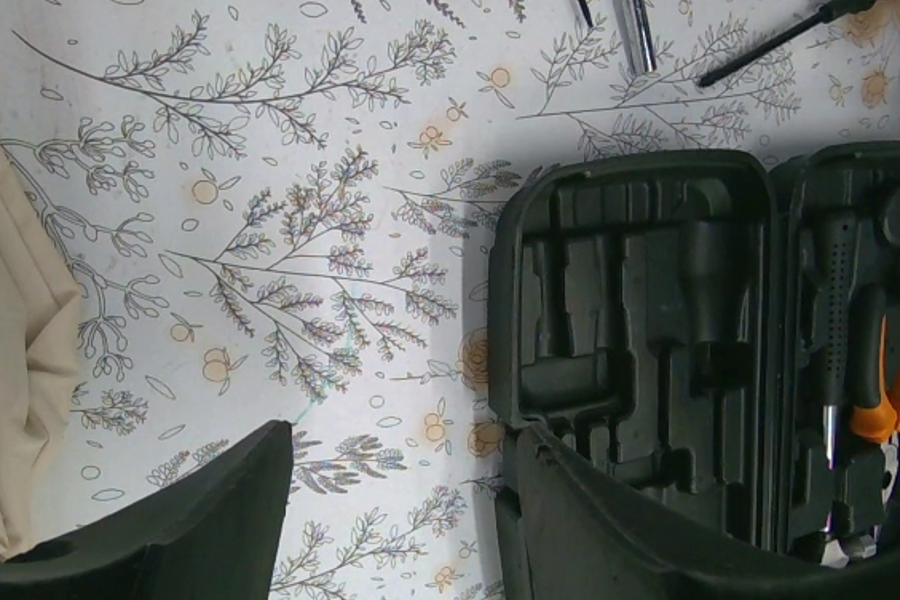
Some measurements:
Looking at this image, would you say the gripper sits to the right of the case at 637,315? -> No
With the case at 637,315 as the reference, is the pliers at 872,422 to its left or right in the image? -> Right
With respect to the image's vertical axis, is the pliers at 872,422 displaced down or up from the case at 637,315? -> Down
